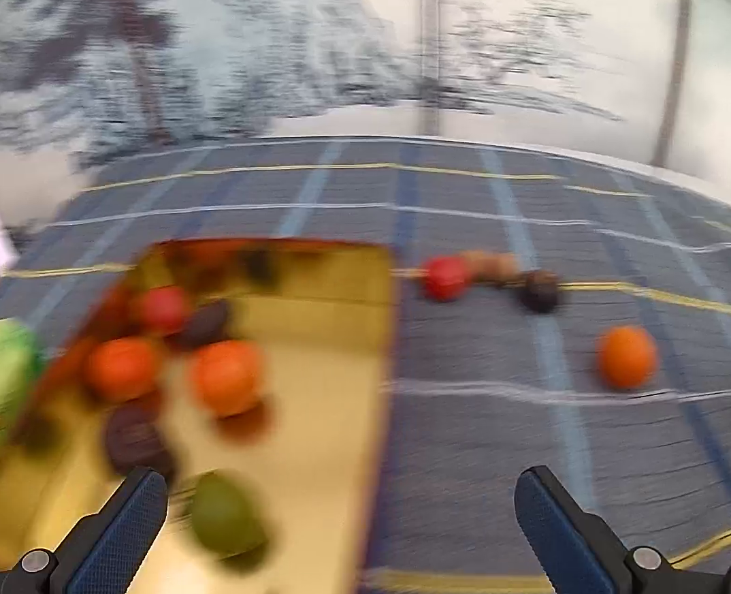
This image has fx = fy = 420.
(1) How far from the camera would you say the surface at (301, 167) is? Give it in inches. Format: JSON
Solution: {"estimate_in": 19.7}
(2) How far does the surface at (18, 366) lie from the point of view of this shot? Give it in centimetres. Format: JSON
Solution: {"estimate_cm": 19.8}
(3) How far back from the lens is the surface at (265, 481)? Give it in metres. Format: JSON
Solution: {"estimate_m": 0.187}
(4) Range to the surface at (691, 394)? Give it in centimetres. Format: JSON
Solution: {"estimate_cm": 22.0}
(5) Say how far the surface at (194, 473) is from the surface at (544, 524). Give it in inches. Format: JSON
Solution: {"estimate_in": 6.8}
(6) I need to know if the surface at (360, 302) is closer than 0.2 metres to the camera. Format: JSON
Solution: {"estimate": false}
